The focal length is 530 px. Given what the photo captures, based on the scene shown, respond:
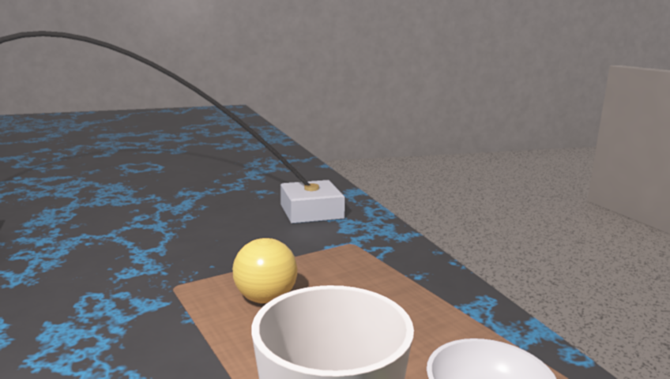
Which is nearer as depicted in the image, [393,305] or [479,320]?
[393,305]

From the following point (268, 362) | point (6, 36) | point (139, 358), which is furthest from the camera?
point (6, 36)

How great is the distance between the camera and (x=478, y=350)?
377 mm

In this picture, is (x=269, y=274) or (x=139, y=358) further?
(x=269, y=274)

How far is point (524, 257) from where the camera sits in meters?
2.168

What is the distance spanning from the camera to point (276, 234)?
0.622 metres

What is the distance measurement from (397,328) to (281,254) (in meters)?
0.208

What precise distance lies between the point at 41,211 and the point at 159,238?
199mm

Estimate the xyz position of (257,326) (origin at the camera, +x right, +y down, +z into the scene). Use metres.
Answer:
(-0.036, 0.063, 0.242)

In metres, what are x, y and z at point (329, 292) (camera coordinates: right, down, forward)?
(-0.003, 0.054, 0.278)

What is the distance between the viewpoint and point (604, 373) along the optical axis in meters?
0.382

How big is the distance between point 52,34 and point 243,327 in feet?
1.314

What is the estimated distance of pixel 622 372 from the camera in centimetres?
146.4

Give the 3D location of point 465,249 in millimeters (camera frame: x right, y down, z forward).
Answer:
(555, 257, 2236)

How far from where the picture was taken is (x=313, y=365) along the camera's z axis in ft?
0.933

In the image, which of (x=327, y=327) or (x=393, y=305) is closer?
(x=393, y=305)

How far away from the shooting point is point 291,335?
0.900 ft

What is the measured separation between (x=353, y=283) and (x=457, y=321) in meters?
0.108

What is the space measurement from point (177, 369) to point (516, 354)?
24.1 cm

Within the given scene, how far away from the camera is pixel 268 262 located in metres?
0.442

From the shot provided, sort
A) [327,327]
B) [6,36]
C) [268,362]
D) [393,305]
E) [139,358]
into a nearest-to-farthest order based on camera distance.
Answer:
[268,362], [393,305], [327,327], [139,358], [6,36]

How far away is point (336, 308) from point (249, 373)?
134 mm

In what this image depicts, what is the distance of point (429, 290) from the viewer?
0.496 metres
